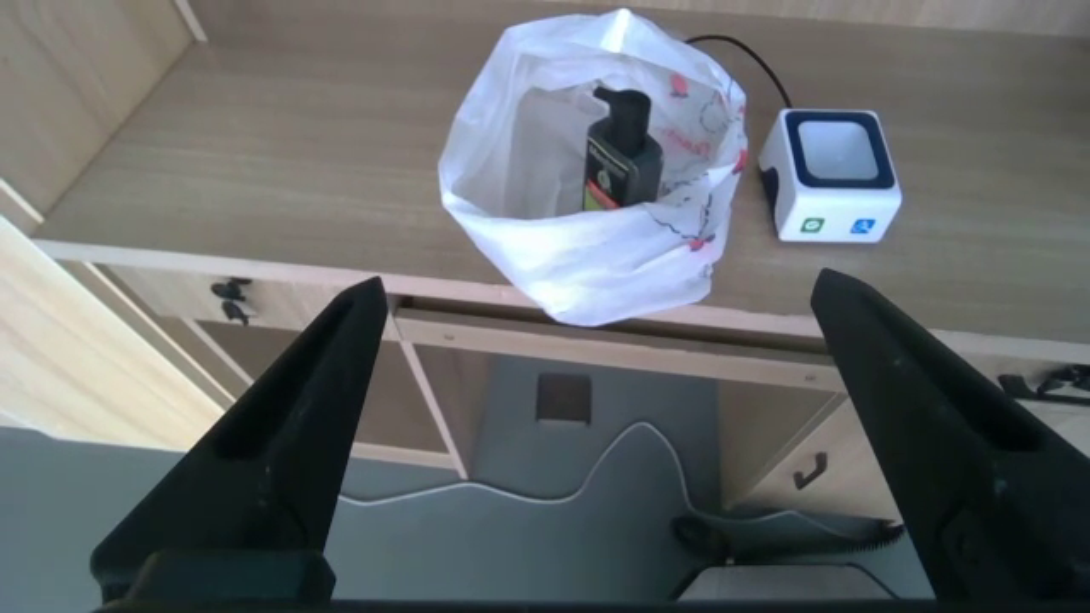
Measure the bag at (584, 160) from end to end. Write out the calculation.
True size ≈ 26.1 cm
Edges: (468, 92), (724, 241)
Apparent size = √((724 - 468)² + (241 - 92)²) = 296 px
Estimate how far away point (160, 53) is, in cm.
64.7
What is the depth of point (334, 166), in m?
0.571
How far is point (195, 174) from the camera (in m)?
0.563
